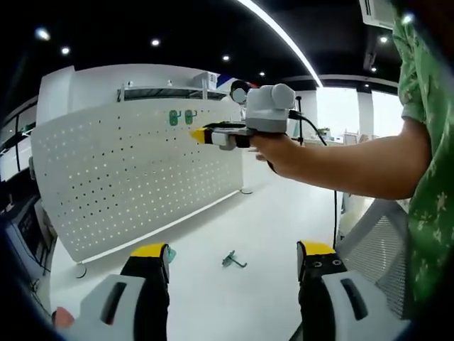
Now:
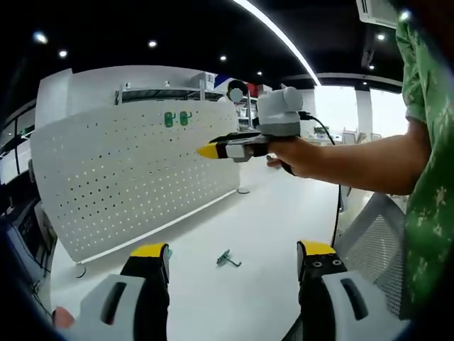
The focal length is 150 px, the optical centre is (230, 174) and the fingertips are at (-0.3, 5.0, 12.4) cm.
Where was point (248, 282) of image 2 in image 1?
[251, 283]
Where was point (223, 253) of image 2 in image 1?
[228, 254]
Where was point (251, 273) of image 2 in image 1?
[254, 274]
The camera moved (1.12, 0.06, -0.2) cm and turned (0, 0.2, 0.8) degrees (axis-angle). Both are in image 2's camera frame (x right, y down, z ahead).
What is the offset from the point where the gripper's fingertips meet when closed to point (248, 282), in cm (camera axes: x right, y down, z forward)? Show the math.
Same point in image 1: (251, 283)
Lens distortion: too large to triangulate
Depth by eye ~ 23.4 cm
Right of the camera ~ 3.4 cm
Down from the camera ~ 20.8 cm
From the fingertips = (right, down, depth) - fingertips = (3.4, 20.8, 23.4) - (-0.3, 5.0, 12.4) = (3.7, 15.8, 11.0) cm
Between the fingers? no
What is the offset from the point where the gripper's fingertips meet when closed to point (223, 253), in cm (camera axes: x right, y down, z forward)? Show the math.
Same point in image 1: (228, 254)
Lens distortion: small
With the camera's turn undone = (228, 254) rotated by (0, -0.2, -0.8) degrees = (229, 254)
Disparity in x = 229 - 223 = 6 px, too small to triangulate
Depth by eye ~ 29.2 cm
Right of the camera ~ -1.6 cm
Down from the camera ~ 17.2 cm
From the fingertips = (right, down, depth) - fingertips = (-1.6, 17.2, 29.2) - (-0.3, 5.0, 12.4) = (-1.3, 12.2, 16.8) cm
Between the fingers? no
